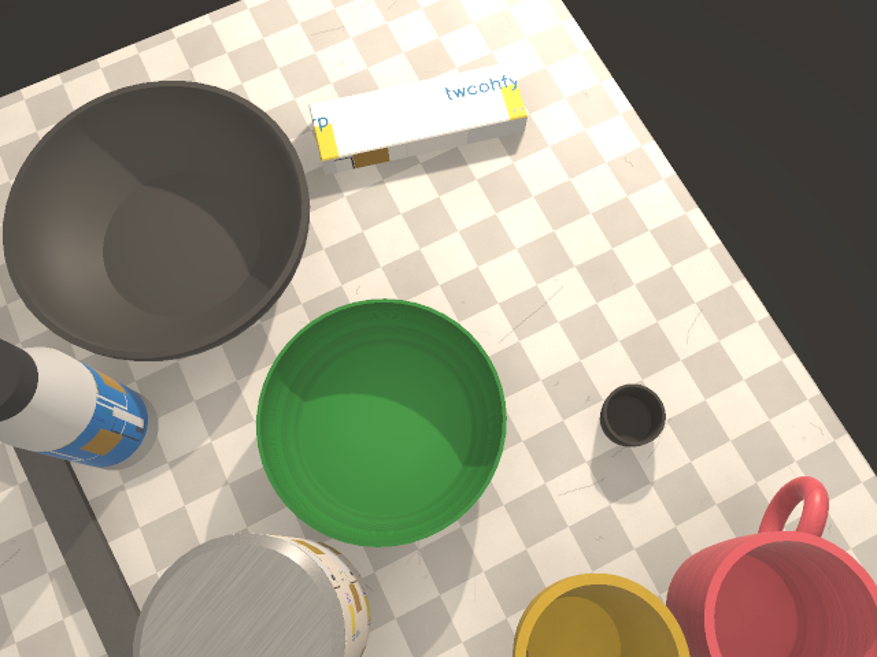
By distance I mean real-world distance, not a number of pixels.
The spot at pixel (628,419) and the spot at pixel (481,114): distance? 7 inches
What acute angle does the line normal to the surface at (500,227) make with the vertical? 0°
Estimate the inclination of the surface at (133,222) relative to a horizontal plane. 0°
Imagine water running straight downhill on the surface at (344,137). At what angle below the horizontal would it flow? 0°
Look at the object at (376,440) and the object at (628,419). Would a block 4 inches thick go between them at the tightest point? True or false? false
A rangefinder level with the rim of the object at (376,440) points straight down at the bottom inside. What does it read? 1 inch
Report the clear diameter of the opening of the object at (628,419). 1 inch
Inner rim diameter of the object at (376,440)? 4 inches
